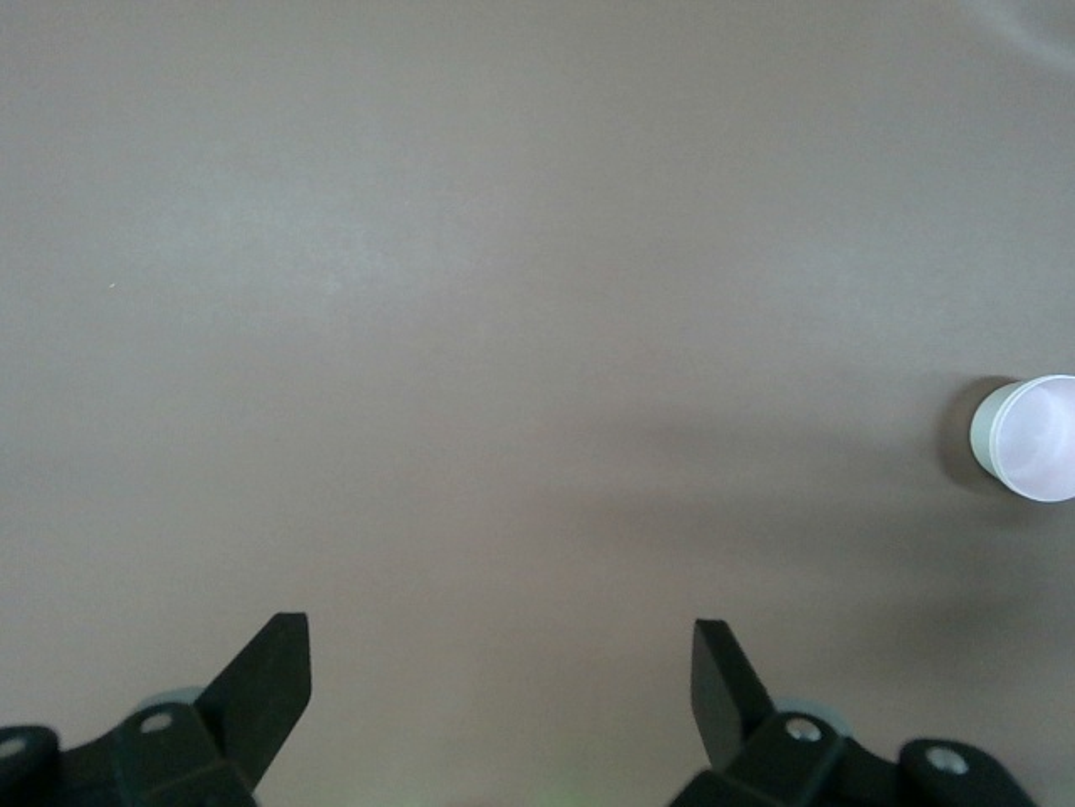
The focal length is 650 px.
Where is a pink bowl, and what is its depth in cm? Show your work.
Location: (1027, 437)
Edges: (1020, 382), (1020, 496)
Span in pixels = 496 - 382 = 114 px
Real span ~ 10.9 cm
Depth = focal length * real span / span in pixels = 650 * 10.9 / 114 = 62.1 cm
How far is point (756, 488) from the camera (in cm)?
65.2
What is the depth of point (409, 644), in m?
0.663
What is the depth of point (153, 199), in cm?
60.0
